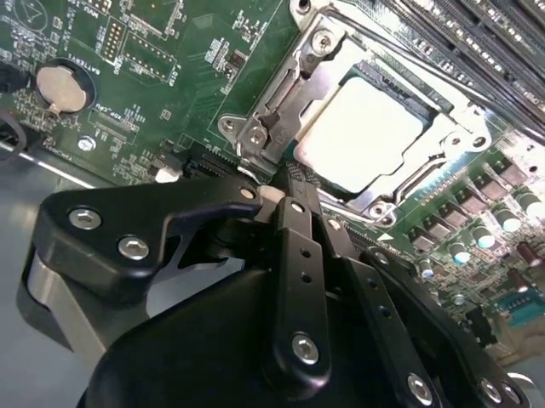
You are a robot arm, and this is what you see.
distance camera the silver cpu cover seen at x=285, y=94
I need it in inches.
5.3 in
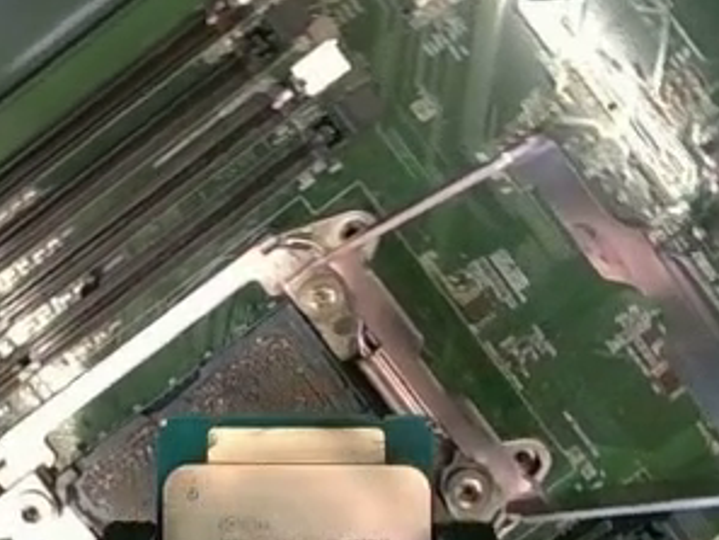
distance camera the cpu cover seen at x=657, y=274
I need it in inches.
7.8 in
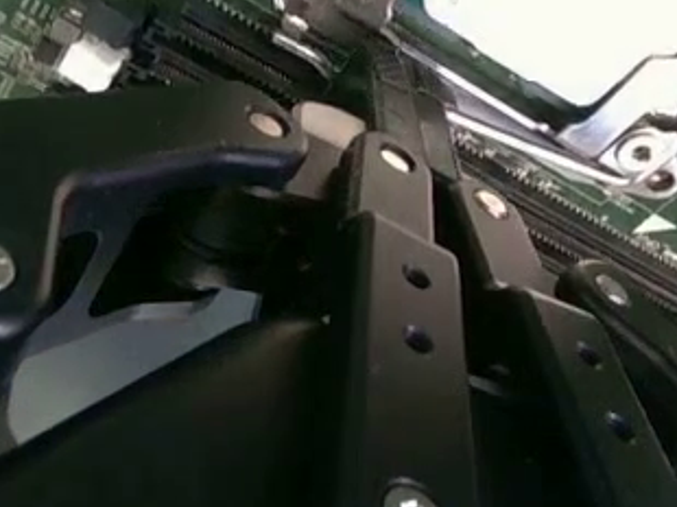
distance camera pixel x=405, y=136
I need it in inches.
5.2 in
